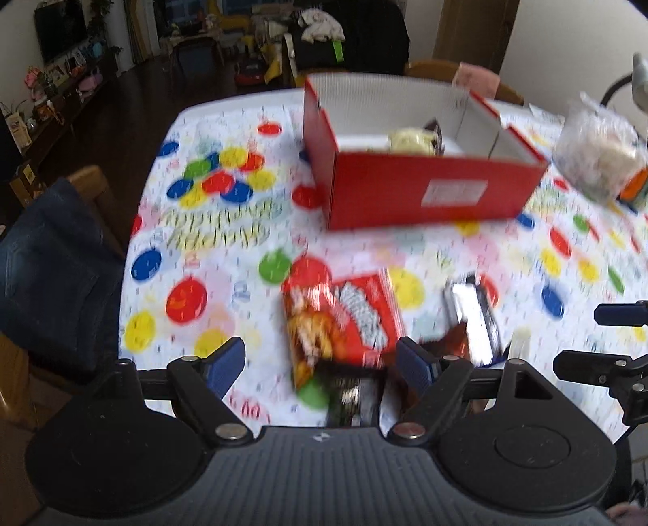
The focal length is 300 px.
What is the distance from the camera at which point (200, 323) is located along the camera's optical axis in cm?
26.6

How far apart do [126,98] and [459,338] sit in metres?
3.449

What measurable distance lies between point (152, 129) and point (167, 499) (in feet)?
8.011

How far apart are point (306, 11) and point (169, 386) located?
7.275 feet

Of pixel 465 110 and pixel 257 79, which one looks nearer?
pixel 465 110

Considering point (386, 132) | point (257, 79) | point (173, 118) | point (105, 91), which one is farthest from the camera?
point (105, 91)

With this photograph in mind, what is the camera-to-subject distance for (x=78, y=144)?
178.9cm

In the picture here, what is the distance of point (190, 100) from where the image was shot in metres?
2.096

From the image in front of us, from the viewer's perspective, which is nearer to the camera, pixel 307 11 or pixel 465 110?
pixel 465 110

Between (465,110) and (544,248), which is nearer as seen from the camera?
(544,248)

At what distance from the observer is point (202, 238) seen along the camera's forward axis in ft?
1.060

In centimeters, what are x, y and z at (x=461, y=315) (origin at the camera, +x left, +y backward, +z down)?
(-13.3, -26.3, 4.3)

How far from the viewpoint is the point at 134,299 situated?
27.5 centimetres

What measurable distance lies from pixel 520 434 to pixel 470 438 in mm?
13

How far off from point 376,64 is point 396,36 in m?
0.261

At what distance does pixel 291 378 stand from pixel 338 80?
392 millimetres

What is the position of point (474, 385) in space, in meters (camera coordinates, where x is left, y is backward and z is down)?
(-0.051, -0.087, 0.039)

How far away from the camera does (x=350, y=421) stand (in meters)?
0.203

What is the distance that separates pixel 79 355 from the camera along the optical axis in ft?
1.071

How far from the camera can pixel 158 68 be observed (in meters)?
2.792

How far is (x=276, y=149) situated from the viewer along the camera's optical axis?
428 millimetres

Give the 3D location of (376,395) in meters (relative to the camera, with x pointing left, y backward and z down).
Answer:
(-0.042, -0.215, 0.096)

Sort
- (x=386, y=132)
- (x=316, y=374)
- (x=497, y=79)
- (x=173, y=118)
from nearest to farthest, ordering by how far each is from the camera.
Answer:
(x=316, y=374) → (x=386, y=132) → (x=497, y=79) → (x=173, y=118)
